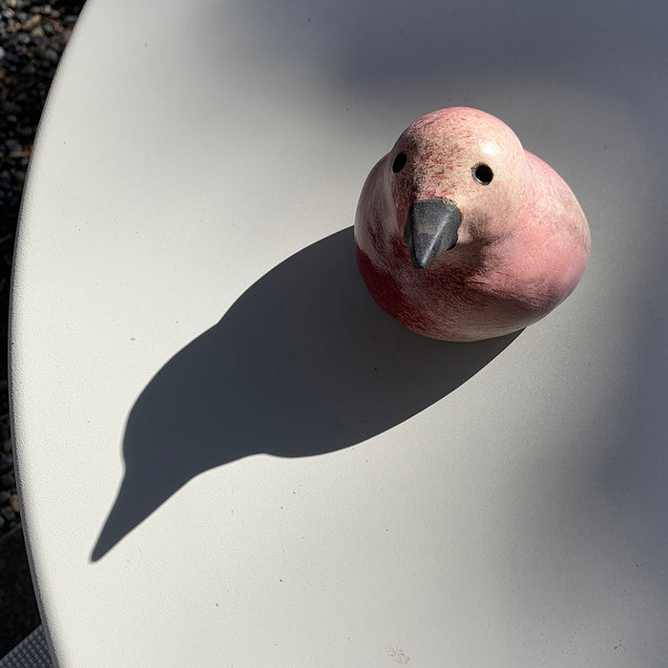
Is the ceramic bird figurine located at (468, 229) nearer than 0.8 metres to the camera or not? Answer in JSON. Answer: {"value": true}
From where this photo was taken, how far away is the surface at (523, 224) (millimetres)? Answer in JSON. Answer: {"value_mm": 427}
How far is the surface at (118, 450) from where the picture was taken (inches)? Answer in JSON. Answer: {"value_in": 20.1}
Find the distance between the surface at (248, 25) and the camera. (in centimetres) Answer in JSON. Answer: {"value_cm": 55.1}
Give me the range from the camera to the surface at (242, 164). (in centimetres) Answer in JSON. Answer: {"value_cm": 54.3}
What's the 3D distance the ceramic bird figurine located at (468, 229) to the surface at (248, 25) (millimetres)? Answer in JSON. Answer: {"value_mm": 209}
